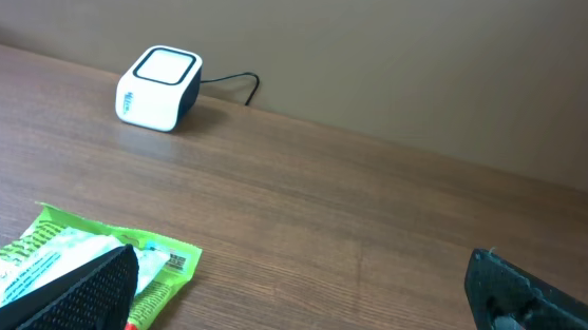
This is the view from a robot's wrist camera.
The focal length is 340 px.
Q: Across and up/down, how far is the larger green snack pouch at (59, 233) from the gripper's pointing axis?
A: left by 18.3 cm and down by 10.0 cm
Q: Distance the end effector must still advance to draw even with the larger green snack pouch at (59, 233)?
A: 12.9 cm
